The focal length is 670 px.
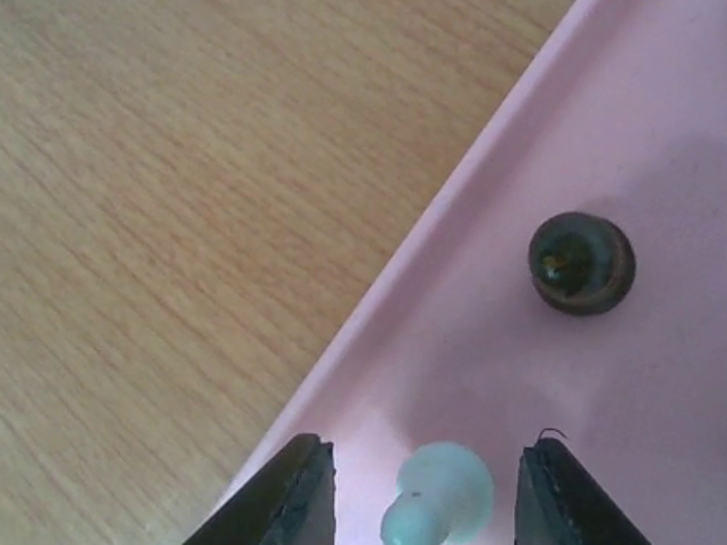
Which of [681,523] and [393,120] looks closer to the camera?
[681,523]

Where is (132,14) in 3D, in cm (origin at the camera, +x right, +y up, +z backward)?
(-4.7, 5.3, -13.9)

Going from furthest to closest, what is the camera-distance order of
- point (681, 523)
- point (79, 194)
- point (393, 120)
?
point (79, 194) > point (393, 120) > point (681, 523)

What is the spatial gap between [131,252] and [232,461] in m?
0.04

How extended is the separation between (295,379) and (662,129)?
0.246 ft

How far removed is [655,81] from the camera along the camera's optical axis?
0.10m

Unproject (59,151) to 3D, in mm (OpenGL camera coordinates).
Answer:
(-63, 25, -144)

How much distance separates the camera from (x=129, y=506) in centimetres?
13.4

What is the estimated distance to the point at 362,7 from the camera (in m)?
0.12

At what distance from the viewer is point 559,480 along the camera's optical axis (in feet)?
0.25

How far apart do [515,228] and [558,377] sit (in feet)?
0.08

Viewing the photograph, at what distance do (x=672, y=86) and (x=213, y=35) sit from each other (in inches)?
3.37

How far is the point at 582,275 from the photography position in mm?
78

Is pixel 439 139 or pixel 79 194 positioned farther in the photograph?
pixel 79 194

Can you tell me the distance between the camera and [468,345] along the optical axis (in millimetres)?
109

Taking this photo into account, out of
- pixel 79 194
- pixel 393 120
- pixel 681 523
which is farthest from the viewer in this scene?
pixel 79 194

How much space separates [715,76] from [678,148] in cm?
1.2

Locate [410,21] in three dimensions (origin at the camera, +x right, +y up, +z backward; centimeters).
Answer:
(0.8, 4.5, -11.7)

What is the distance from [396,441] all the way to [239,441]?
31 mm

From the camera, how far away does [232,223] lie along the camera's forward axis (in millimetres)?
129

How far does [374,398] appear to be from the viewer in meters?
0.11

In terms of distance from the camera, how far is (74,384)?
140 millimetres
